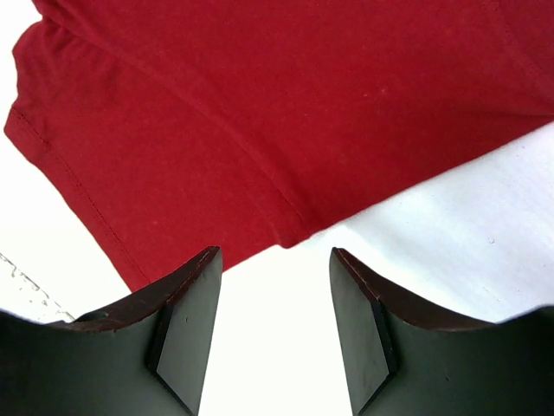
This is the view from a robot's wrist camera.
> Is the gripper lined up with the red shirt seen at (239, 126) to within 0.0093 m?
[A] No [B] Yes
[A] No
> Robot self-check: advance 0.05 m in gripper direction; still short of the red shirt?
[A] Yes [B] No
[A] Yes
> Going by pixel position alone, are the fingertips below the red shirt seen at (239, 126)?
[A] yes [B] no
[A] yes
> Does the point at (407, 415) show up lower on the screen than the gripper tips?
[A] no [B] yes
[B] yes
